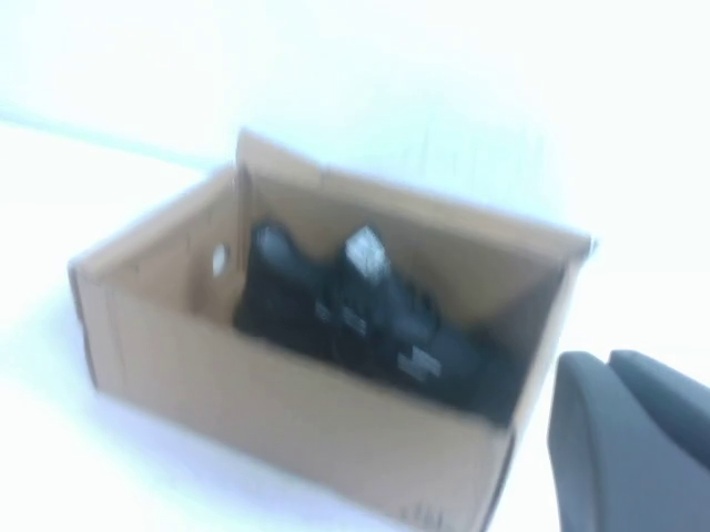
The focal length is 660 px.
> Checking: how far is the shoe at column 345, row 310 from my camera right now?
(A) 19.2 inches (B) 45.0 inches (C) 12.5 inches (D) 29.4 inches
A
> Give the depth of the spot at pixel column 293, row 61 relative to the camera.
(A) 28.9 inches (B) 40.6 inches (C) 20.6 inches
A
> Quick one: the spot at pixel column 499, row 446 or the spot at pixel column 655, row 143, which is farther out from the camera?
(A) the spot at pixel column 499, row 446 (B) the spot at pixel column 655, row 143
B
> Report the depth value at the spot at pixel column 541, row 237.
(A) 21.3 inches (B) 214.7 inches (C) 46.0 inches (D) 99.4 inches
A
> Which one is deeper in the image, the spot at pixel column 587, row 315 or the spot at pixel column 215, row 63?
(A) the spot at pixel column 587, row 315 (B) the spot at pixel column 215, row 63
B
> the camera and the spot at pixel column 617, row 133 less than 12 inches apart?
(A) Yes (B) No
B
